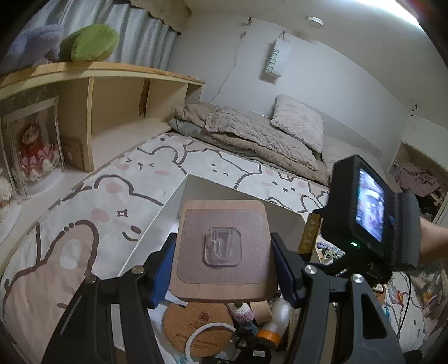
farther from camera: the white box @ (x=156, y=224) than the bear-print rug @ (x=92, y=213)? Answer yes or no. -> No.
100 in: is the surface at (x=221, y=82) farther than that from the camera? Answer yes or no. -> No.
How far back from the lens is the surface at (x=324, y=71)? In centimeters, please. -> 88.2 cm.
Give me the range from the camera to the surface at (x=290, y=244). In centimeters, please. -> 35.0 cm.
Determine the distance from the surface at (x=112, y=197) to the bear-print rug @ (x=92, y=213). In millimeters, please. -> 68 mm.
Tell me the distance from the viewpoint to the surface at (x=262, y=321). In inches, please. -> 7.6 in.
